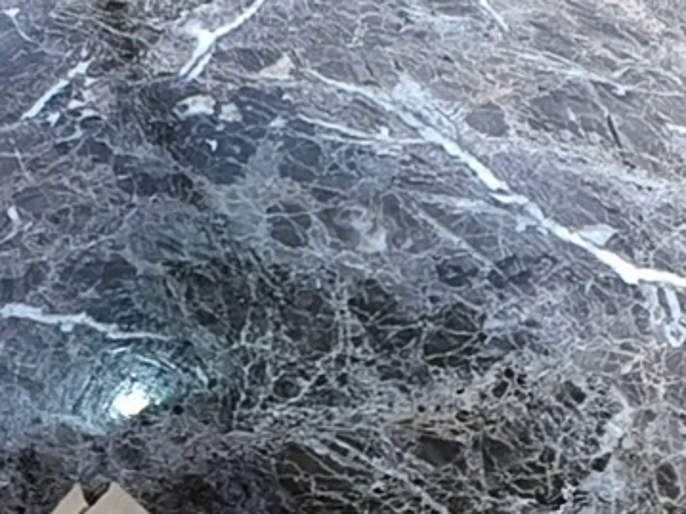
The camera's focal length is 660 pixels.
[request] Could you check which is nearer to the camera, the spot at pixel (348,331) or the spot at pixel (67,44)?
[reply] The spot at pixel (348,331)
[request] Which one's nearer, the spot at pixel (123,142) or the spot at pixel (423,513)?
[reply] The spot at pixel (423,513)
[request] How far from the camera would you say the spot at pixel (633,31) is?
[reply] 26.3 centimetres
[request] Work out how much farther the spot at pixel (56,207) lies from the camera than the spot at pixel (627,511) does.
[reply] 6.5 centimetres
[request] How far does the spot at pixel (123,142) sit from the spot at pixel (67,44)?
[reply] 7.9 centimetres
